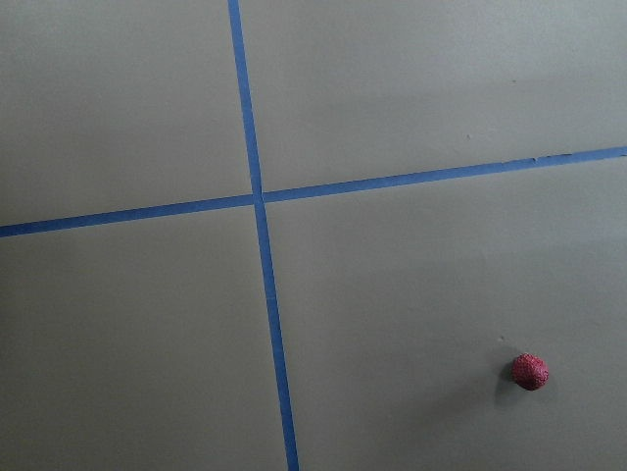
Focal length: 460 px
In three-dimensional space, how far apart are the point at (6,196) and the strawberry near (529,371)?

489 mm.

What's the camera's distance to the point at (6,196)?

413 mm.

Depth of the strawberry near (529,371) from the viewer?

390 mm.

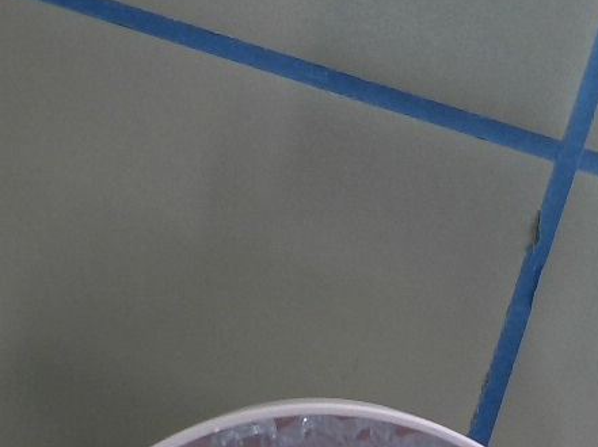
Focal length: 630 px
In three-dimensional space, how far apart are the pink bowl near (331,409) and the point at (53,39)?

213 mm.

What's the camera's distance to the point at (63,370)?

286 mm.

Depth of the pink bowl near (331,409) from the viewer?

188 mm.

